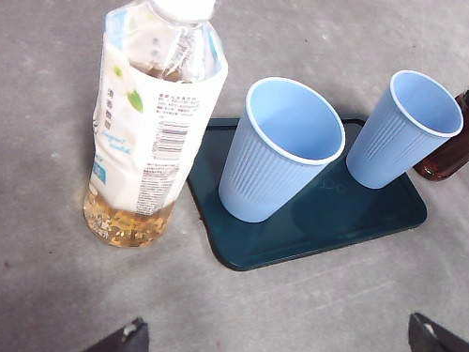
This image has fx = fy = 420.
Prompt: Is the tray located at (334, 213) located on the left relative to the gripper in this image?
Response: No.

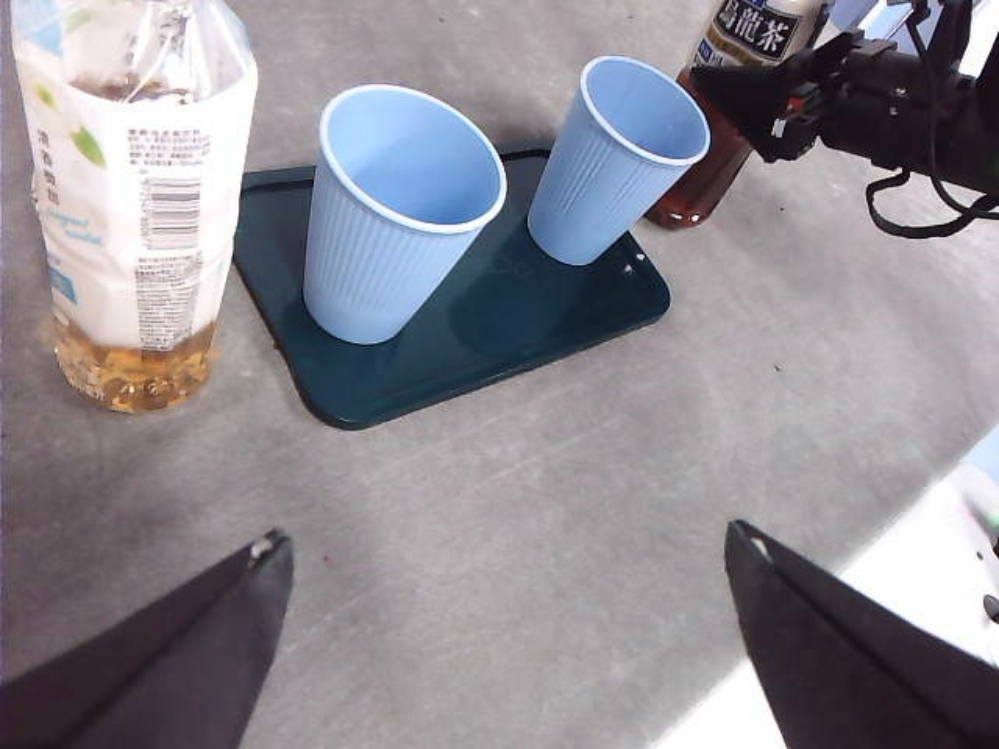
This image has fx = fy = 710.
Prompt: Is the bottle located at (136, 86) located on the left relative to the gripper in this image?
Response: Yes.

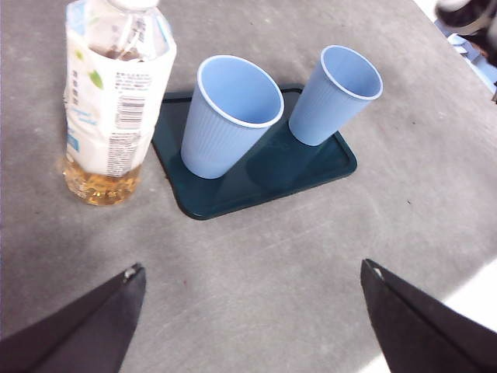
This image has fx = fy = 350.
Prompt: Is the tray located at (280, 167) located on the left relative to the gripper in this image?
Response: No.

